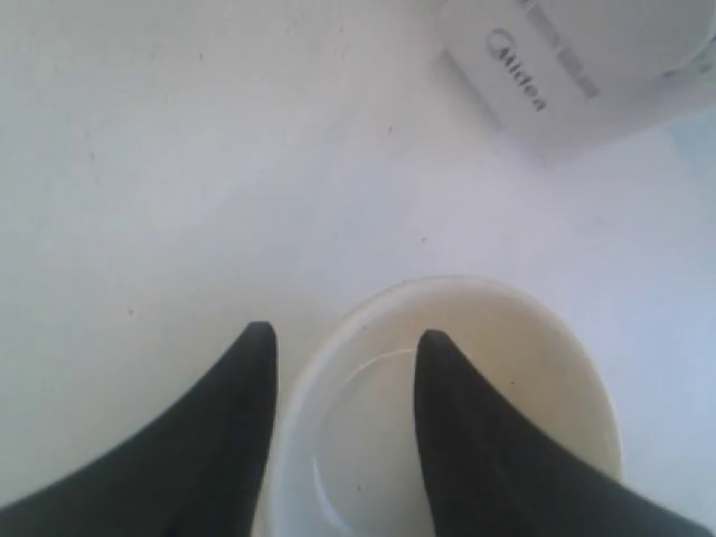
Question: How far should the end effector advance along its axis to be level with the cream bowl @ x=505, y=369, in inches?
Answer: Roughly 3.7 in.

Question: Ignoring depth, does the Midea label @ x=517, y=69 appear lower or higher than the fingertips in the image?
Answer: The Midea label @ x=517, y=69 is higher in the image.

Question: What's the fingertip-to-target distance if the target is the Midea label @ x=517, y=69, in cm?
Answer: 15.8 cm in a straight line.

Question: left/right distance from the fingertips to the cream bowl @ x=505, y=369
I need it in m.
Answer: From here, 0.060 m right.

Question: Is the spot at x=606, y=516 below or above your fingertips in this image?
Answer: In the image, the spot at x=606, y=516 is below the fingertips.

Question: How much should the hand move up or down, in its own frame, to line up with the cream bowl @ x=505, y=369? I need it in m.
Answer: It's 0.053 m down.

